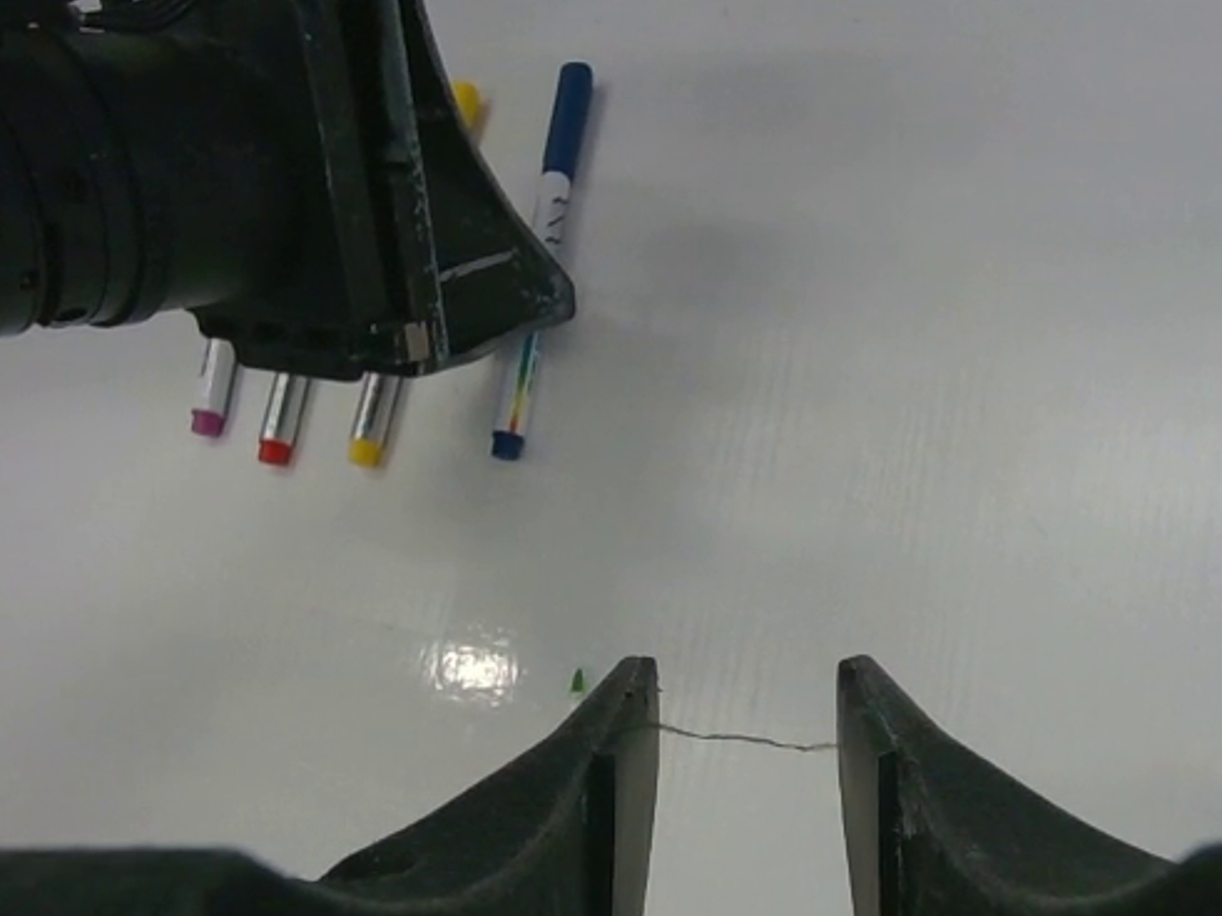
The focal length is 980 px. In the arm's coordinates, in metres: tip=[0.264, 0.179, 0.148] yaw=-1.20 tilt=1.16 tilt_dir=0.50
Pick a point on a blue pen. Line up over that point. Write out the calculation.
Blue pen: at (573, 98)
Where the gripper would land: (887, 743)
Offset right in the image ≈ -0.096 m
Offset up in the image ≈ 0.222 m
Image right, in the arm's axes = (cos(yaw), sin(yaw)) = (cos(-1.20), sin(-1.20)) = (0.362, -0.932)
Image up, in the arm's axes = (-sin(yaw), cos(yaw)) = (0.932, 0.362)
Move = offset right * image right + offset up * image up = -0.096 * (0.362, -0.932) + 0.222 * (0.932, 0.362) = (0.172, 0.170) m
New position = tip + move = (0.264, 0.179) + (0.172, 0.170) = (0.436, 0.349) m
Distance to move = sqrt(0.172^2 + 0.170^2) = 0.242 m
Lined up to begin with (within 0.02 m)? 0.242 >= 0.02, so no
